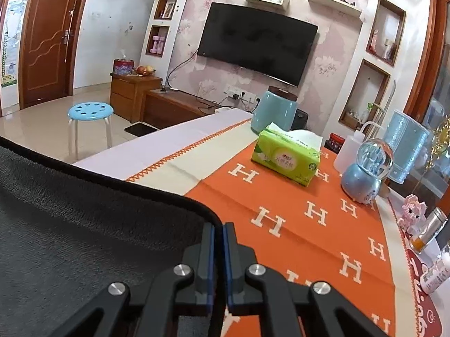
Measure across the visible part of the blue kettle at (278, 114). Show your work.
True span ~ 10.8 cm
Endpoints: (256, 107), (293, 119)
Apparent span = sqrt((293 - 256)**2 + (119 - 107)**2) = 39 px
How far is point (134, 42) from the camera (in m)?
2.988
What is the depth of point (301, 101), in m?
1.782
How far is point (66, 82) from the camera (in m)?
2.363
